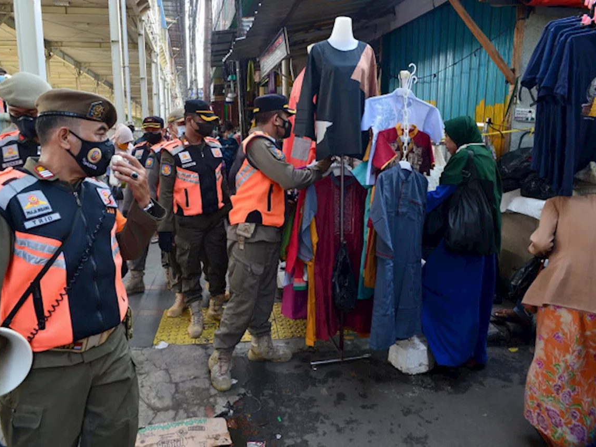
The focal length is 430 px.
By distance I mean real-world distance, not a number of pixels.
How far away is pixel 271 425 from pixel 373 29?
7.27 m

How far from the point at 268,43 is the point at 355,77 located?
4.65 meters

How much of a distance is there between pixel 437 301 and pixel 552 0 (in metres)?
3.32

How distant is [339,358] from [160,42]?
84.4 feet

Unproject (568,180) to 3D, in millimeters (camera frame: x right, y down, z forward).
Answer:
(1619, -260, 2644)

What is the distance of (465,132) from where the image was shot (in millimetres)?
3676

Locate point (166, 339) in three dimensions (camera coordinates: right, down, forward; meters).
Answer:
(-1.32, 1.16, 4.32)

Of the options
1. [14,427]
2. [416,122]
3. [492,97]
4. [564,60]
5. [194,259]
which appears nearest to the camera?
[14,427]

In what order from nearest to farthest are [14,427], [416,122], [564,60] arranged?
[14,427] → [564,60] → [416,122]

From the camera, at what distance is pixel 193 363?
152 inches

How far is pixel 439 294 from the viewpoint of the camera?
370 centimetres

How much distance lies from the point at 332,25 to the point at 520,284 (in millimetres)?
5314

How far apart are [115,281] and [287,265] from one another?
1.98 meters

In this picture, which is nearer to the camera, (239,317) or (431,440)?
(431,440)

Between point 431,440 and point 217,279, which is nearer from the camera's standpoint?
point 431,440

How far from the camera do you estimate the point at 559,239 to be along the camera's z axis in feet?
9.06

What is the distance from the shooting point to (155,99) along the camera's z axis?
65.8 feet

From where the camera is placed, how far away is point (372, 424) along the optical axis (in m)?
3.09

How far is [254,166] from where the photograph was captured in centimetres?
348

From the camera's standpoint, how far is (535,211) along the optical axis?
4.58m

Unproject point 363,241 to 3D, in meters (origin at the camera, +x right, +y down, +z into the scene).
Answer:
(0.57, 0.15, 3.77)

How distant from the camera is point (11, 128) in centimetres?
330

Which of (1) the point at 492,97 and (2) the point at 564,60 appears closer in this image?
(2) the point at 564,60
